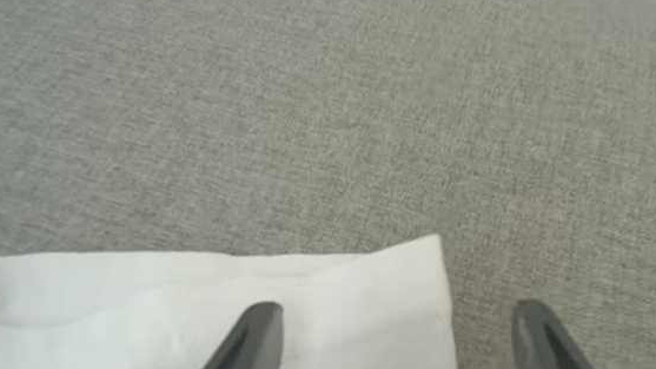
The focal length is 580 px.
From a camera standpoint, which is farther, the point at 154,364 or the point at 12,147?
the point at 12,147

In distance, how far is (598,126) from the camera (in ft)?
0.51

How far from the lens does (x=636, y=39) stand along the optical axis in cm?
17.7

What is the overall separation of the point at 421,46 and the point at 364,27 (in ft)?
0.06

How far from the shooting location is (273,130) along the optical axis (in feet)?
0.52

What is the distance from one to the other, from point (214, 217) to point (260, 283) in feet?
0.07

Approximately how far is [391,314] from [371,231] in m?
0.02

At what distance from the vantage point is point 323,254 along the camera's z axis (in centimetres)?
13.6

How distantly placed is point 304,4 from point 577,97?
8.7 cm

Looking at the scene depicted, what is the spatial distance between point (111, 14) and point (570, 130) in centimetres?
13.9

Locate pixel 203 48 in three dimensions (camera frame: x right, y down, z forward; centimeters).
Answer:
(-3.5, -3.8, 17.9)

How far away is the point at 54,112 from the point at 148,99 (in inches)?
0.95

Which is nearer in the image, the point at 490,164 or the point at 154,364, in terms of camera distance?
the point at 154,364

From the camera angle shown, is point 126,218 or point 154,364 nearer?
point 154,364

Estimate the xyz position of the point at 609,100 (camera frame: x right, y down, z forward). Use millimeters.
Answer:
(80, -24, 161)

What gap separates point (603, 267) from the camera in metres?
0.13

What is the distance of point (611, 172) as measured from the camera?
5.69 inches

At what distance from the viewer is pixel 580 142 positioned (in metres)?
0.15

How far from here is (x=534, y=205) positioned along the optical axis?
140mm

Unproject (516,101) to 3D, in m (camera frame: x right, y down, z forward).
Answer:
(0.053, -0.023, 0.161)

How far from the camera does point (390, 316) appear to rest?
0.412 ft
